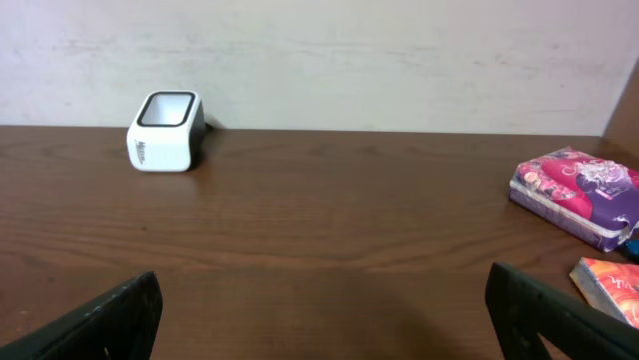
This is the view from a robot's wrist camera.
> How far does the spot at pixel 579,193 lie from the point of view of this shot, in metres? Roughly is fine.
0.35 metres.
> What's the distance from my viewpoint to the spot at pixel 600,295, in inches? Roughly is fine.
11 inches.
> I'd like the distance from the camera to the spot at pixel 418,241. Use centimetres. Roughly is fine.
36 centimetres.
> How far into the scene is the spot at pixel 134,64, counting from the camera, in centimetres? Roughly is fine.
53 centimetres.
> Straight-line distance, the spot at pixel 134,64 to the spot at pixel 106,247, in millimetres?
337 millimetres.
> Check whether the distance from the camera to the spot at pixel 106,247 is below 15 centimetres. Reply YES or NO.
NO.
